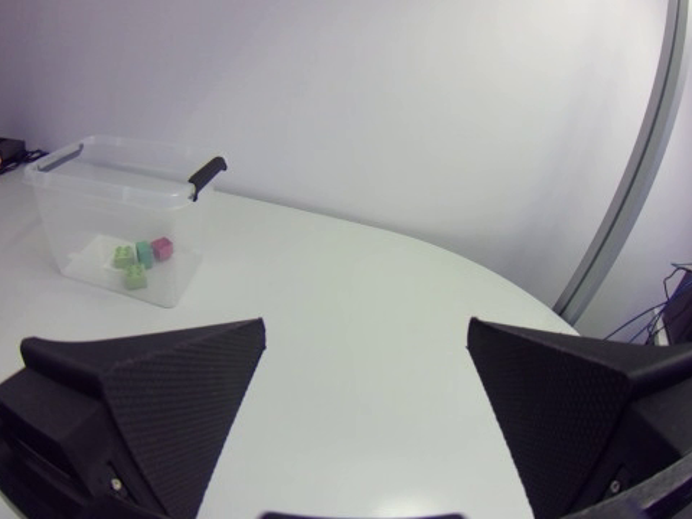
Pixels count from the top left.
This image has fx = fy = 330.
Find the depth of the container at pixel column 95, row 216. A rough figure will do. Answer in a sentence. The range from the camera to the container at pixel column 95, row 216 is 31 cm.
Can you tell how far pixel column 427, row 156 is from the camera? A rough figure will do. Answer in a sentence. The range from the camera to pixel column 427, row 156 is 69 cm.
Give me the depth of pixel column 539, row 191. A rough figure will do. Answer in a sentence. The z-distance from the camera to pixel column 539, row 191 is 71 cm.
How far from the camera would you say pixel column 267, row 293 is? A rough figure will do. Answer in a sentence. Pixel column 267, row 293 appears at a camera distance of 49 cm.
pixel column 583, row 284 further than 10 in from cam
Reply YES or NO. YES
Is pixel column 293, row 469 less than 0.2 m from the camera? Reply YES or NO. NO
